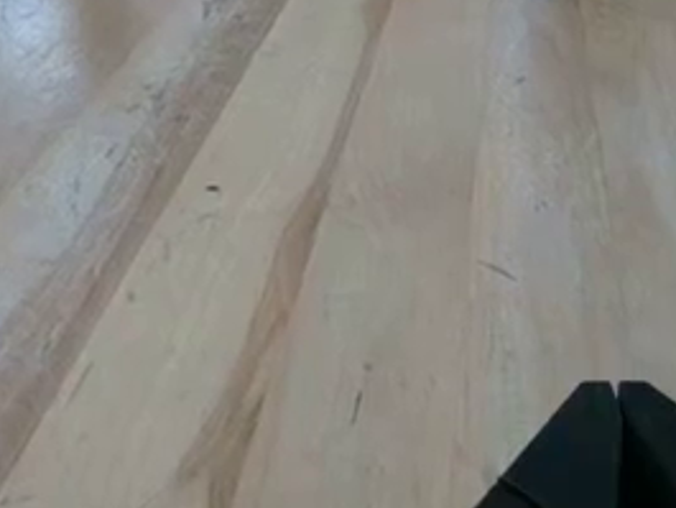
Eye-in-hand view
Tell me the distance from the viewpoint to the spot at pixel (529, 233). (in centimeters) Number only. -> 26.0
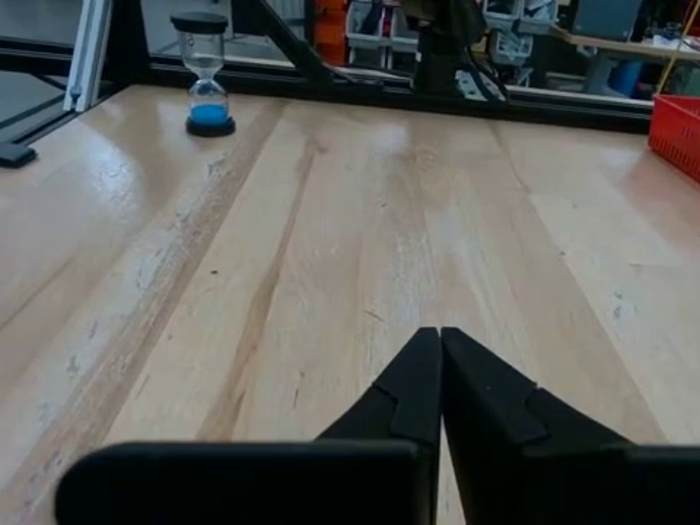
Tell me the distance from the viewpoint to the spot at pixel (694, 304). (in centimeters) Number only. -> 27.9
